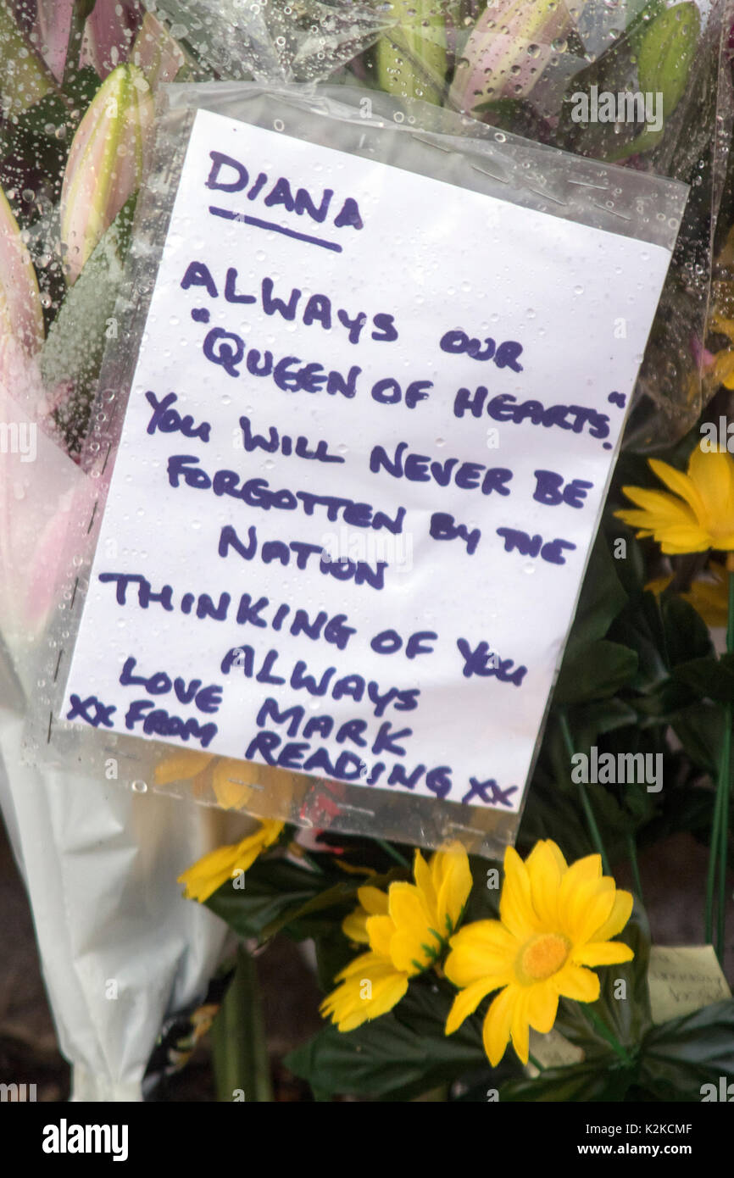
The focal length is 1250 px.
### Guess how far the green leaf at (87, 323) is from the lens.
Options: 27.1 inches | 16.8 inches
16.8 inches

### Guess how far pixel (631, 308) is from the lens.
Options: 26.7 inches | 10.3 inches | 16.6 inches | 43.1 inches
16.6 inches

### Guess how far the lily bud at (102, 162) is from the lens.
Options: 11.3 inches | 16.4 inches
16.4 inches

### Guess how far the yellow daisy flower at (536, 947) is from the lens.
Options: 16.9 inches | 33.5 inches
16.9 inches

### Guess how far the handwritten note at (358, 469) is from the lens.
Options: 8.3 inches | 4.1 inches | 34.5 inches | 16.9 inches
16.9 inches

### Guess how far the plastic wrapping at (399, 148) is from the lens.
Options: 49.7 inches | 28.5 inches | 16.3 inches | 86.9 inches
16.3 inches

